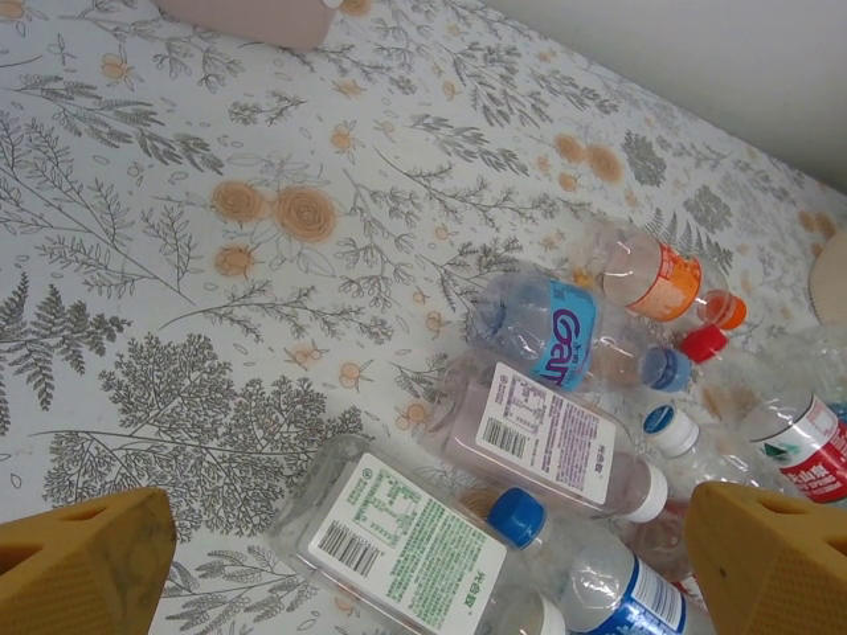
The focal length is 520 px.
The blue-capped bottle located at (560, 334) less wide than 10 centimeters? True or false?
true
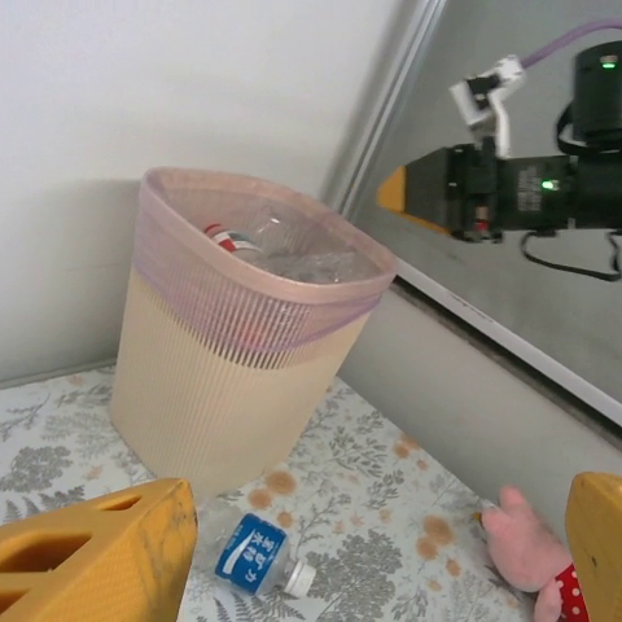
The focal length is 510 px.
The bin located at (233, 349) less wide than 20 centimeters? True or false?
false
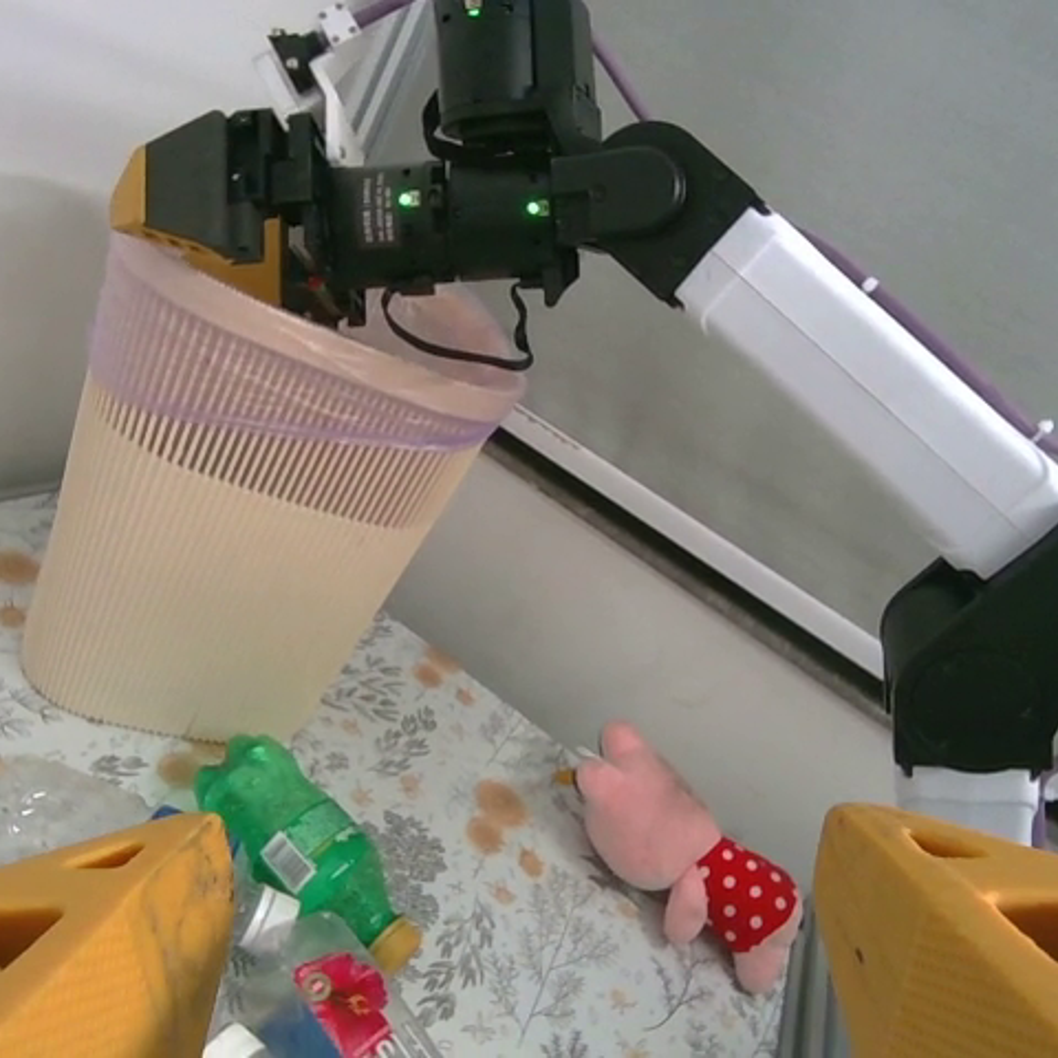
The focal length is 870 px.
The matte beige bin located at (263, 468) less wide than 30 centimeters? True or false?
true
